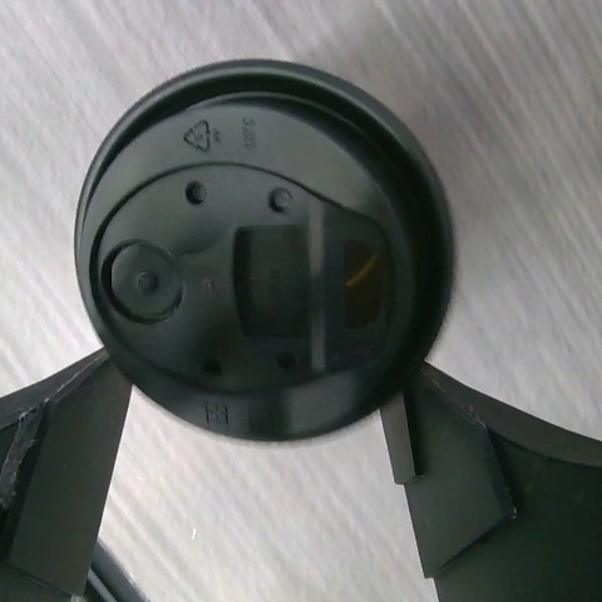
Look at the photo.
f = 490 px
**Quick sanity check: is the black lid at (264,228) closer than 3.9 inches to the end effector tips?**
yes

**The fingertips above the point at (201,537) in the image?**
yes

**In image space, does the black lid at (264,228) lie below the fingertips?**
no

